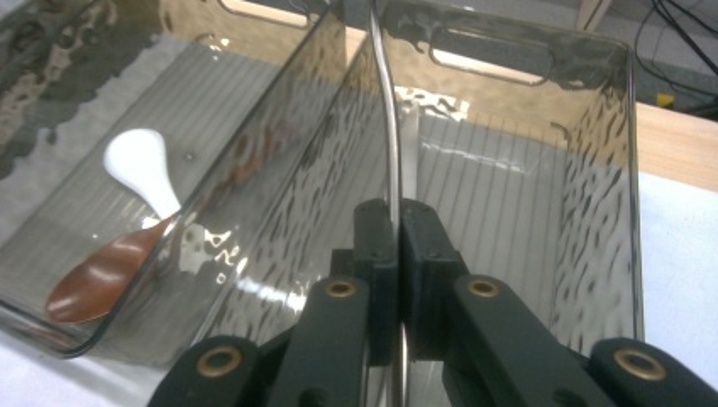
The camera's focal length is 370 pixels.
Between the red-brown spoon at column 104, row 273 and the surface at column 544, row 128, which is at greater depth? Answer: the surface at column 544, row 128
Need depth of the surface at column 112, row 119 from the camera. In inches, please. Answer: 11.2 in
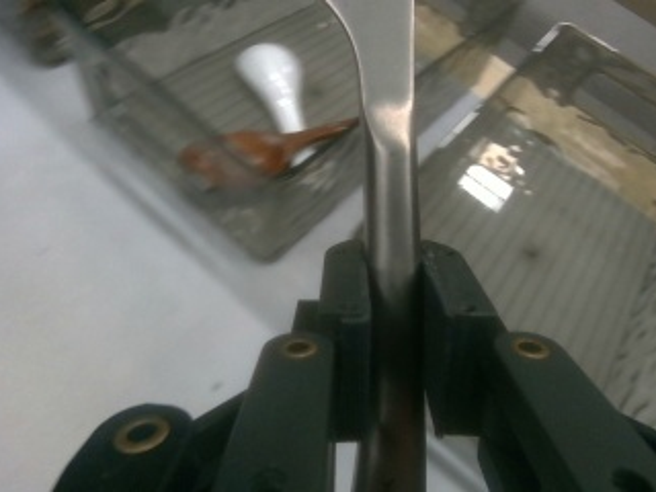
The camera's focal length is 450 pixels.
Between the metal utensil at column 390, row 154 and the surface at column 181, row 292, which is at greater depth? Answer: the surface at column 181, row 292
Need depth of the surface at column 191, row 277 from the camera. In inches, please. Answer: 9.3 in
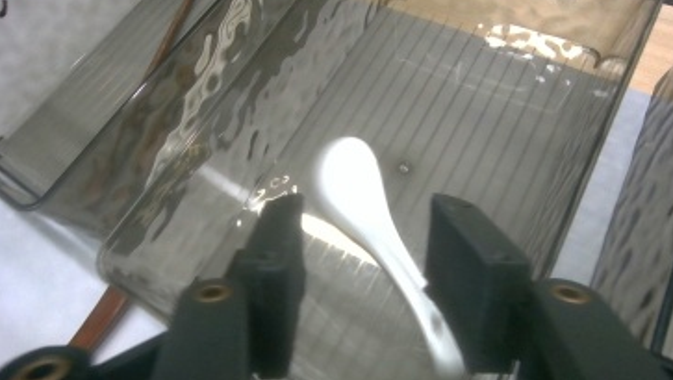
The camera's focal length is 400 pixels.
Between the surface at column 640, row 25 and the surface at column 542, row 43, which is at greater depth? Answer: the surface at column 542, row 43
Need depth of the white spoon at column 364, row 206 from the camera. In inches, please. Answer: 8.8 in
